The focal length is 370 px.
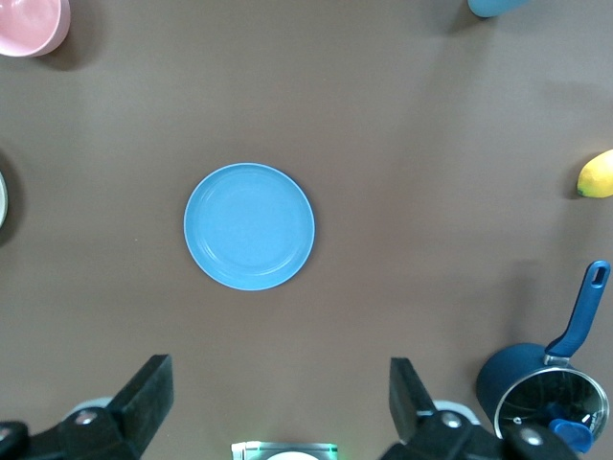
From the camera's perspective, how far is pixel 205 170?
57.2 centimetres

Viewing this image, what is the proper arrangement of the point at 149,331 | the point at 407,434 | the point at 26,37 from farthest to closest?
the point at 149,331
the point at 26,37
the point at 407,434

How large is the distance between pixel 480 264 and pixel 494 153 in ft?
0.58

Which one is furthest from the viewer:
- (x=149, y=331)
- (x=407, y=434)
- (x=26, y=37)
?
(x=149, y=331)

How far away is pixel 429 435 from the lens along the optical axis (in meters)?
0.10

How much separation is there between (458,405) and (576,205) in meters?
0.40

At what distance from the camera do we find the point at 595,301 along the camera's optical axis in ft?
1.62

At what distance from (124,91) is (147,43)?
76 millimetres

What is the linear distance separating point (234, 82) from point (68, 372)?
579 mm

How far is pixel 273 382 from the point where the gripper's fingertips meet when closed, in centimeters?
53.7

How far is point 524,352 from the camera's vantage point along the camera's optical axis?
0.61 metres

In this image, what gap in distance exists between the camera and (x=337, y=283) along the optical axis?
2.008ft

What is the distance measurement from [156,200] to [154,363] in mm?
491

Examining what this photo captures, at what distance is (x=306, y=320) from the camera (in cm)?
62.7

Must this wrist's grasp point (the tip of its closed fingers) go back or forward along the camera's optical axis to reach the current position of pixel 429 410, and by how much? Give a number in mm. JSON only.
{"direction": "back", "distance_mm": 51}

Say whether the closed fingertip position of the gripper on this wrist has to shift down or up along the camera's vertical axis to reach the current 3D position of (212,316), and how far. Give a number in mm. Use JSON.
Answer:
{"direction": "down", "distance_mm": 85}

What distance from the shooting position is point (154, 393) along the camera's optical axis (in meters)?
0.13

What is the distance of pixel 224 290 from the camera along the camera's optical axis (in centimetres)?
61.7

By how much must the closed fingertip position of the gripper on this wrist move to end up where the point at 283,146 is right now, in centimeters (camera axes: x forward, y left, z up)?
(39.9, 2.7, 18.9)

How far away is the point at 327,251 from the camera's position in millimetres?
600

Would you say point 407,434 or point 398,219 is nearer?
point 407,434

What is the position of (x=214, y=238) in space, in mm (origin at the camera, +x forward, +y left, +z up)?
(591, 151, -11)

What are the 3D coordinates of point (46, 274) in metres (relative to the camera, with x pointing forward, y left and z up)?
(0.613, 0.438, -0.072)

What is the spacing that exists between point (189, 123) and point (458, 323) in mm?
544

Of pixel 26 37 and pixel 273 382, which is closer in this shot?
pixel 26 37

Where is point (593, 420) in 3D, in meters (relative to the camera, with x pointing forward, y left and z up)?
(0.558, -0.431, -0.286)

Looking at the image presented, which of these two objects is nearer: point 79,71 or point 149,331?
point 79,71
